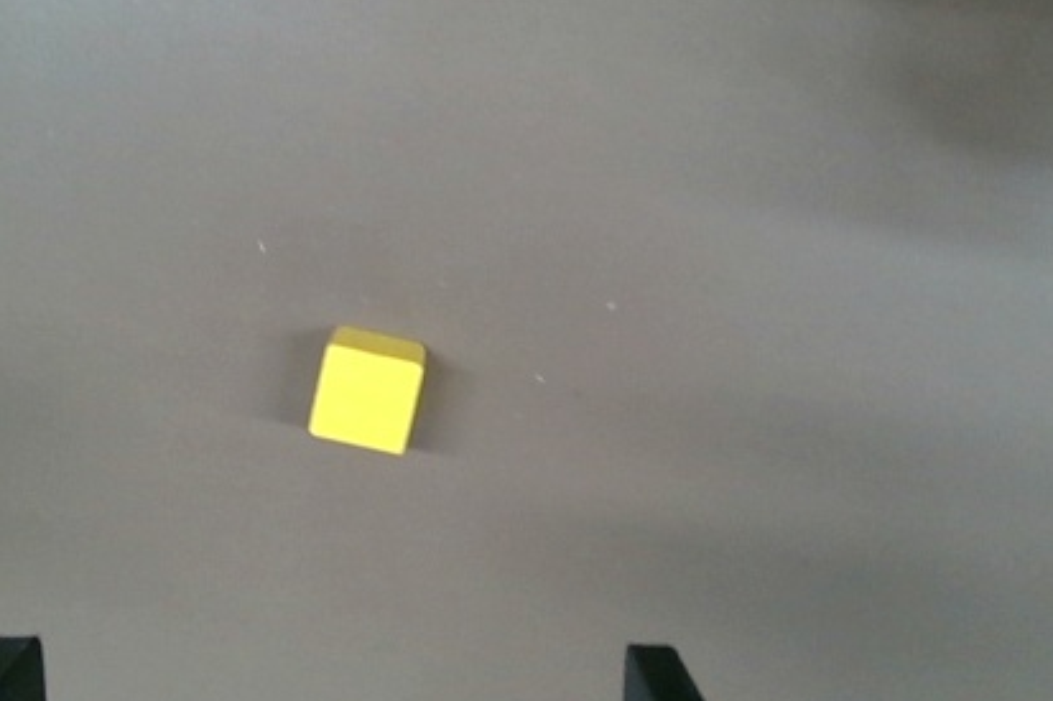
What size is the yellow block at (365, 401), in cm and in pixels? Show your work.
Real size: about 5.8 cm
Opposite edges: (356, 445), (379, 336)
Apparent size = sqrt((379 - 356)^2 + (445 - 336)^2) = 111 px
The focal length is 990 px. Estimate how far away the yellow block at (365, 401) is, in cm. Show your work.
Depth = focal length * real size / apparent size = 990 * 5.8 / 111 = 51.7 cm
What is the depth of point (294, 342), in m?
0.549
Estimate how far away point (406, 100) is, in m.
0.519
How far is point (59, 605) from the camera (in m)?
0.590
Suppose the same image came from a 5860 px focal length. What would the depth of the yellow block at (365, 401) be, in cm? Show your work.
Depth = focal length * real size / apparent size = 5860 * 5.8 / 111 = 306.2 cm
